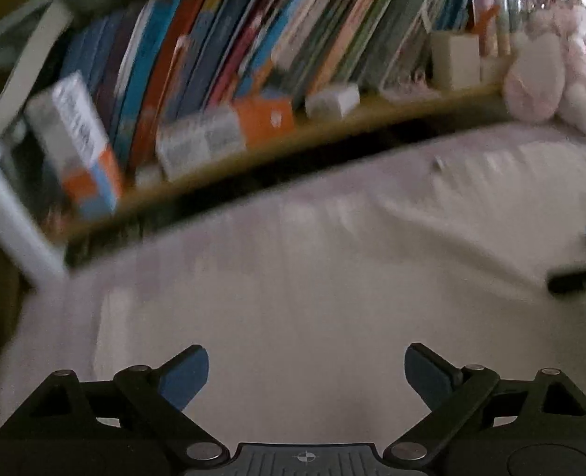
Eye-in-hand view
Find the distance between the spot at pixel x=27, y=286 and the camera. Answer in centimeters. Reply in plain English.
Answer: Depth: 33 cm.
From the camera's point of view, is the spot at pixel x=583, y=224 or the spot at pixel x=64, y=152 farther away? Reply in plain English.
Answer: The spot at pixel x=64, y=152 is further.
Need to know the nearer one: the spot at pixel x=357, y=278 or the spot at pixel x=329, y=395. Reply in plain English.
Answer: The nearer one is the spot at pixel x=329, y=395.
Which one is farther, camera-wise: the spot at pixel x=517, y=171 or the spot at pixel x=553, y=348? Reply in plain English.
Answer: I think the spot at pixel x=517, y=171.
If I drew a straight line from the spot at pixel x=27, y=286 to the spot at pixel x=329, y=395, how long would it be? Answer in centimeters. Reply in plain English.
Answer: Close to 37 cm.
